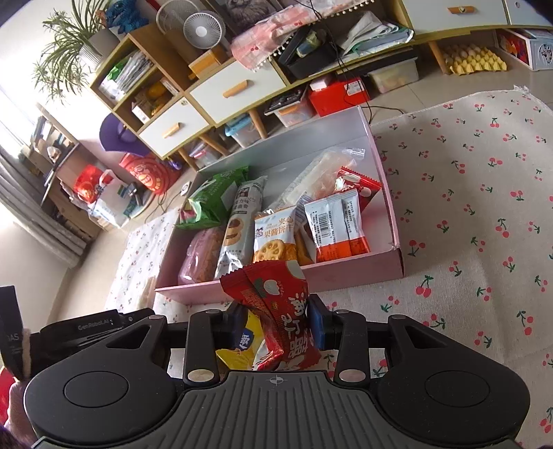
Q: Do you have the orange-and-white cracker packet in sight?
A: yes
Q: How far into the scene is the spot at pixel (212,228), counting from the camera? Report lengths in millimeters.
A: Roughly 291 mm from the viewpoint.
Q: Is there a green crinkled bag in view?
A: yes
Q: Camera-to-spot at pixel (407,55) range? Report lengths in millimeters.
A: Roughly 674 mm.
